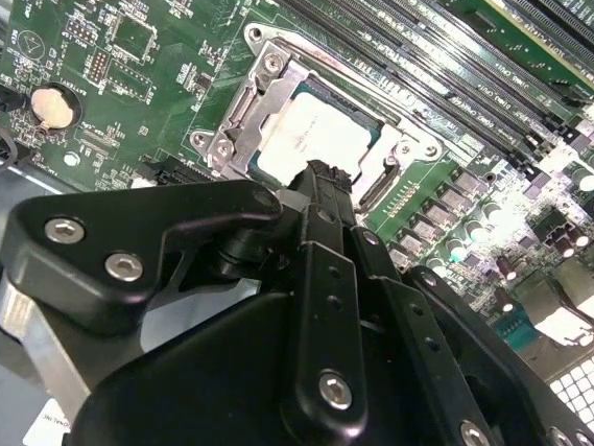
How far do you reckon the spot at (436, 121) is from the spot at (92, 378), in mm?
167

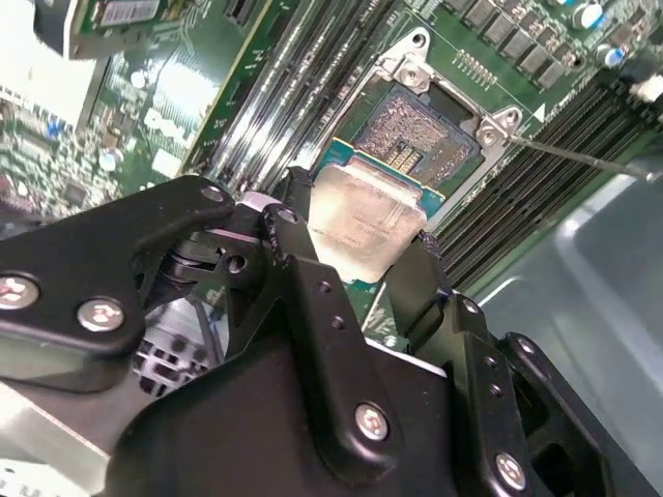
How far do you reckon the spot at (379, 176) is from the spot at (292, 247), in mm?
51

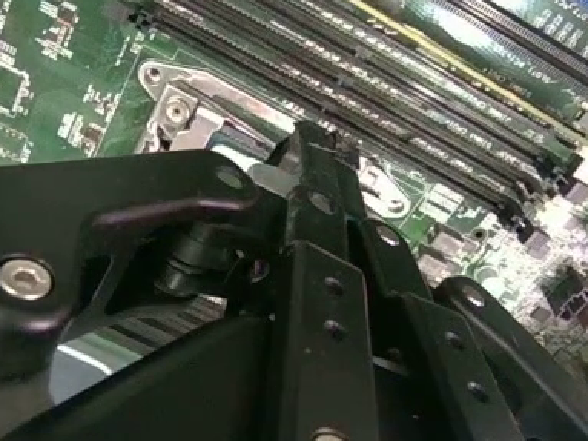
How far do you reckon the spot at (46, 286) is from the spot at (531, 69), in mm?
167

